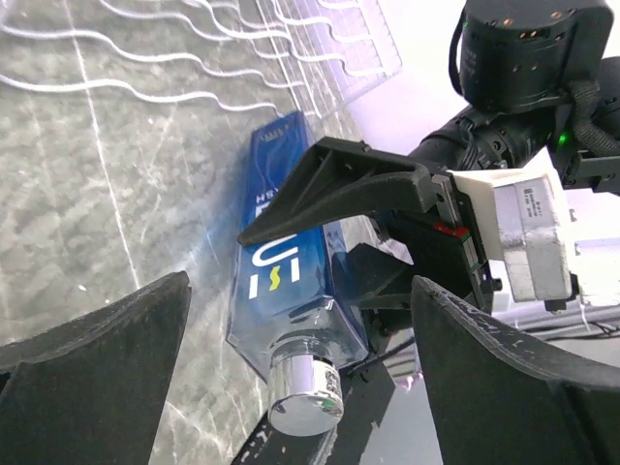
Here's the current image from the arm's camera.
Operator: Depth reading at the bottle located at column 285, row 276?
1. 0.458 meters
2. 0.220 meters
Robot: 2.
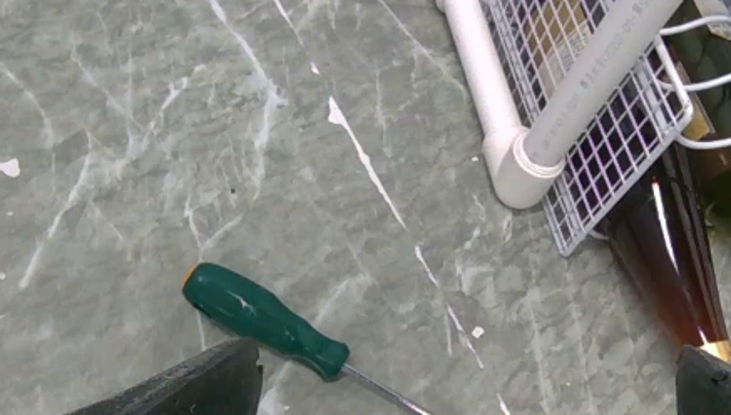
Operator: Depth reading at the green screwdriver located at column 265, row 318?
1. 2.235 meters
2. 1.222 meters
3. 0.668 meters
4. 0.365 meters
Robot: 4.
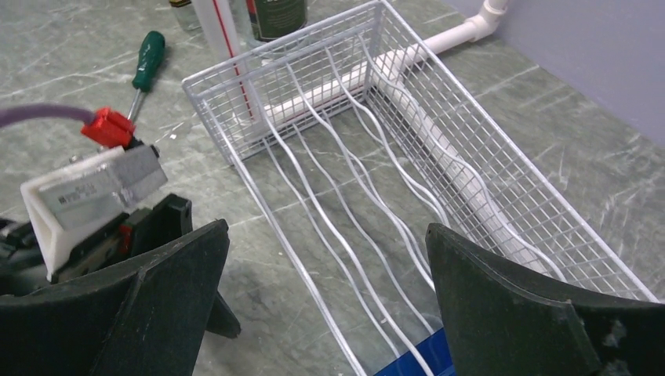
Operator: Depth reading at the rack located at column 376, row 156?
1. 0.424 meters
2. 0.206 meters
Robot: 1.
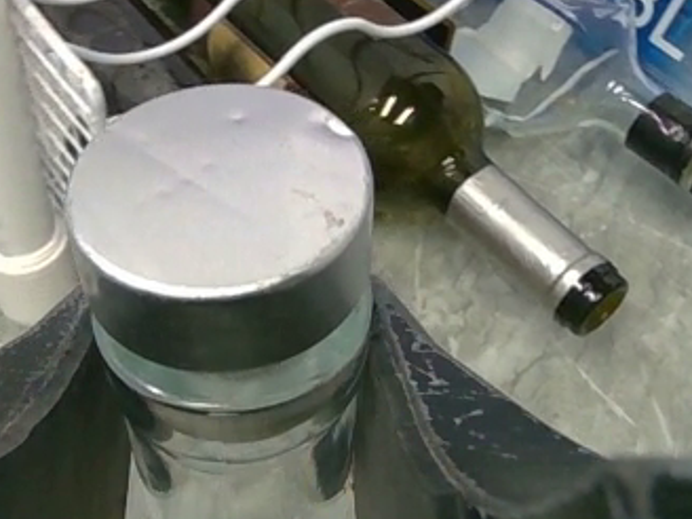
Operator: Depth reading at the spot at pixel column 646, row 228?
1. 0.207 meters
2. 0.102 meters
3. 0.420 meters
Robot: 3.
